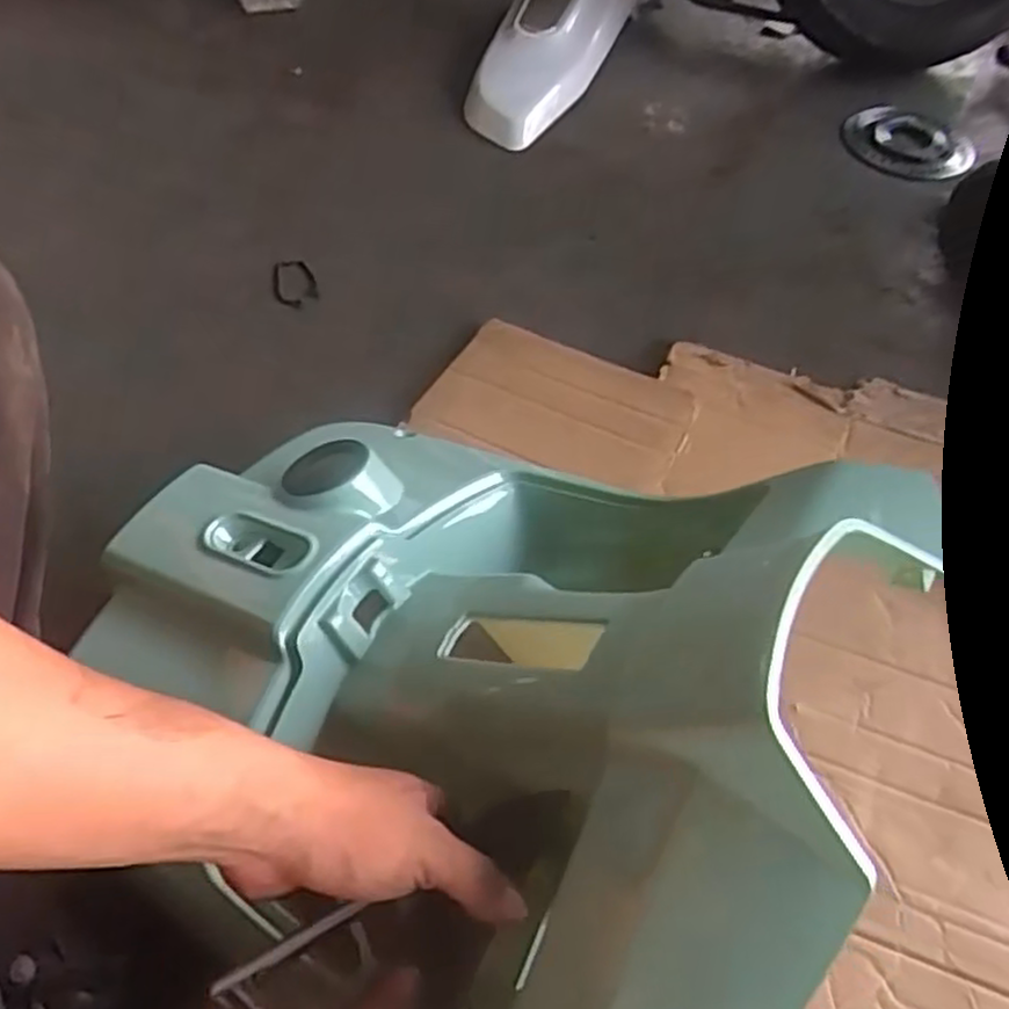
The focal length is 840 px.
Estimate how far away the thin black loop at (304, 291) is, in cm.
91.2
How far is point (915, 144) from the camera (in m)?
1.140
